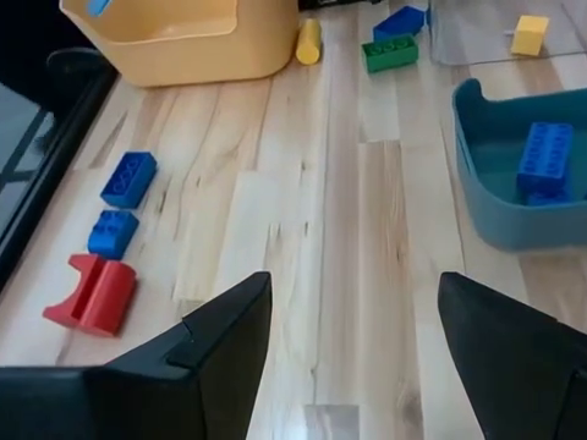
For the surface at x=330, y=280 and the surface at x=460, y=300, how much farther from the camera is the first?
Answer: The surface at x=330, y=280 sits 9.9 inches further back.
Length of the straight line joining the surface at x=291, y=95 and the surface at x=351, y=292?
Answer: approx 10.9 inches
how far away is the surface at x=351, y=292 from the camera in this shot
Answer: The surface at x=351, y=292 sits about 13.0 inches away.
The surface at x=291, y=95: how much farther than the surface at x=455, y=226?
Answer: My estimate is 6.1 inches.
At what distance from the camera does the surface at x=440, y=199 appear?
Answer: Looks like 14.2 inches.
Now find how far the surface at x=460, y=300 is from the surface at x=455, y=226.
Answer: Roughly 10.8 inches in a straight line.
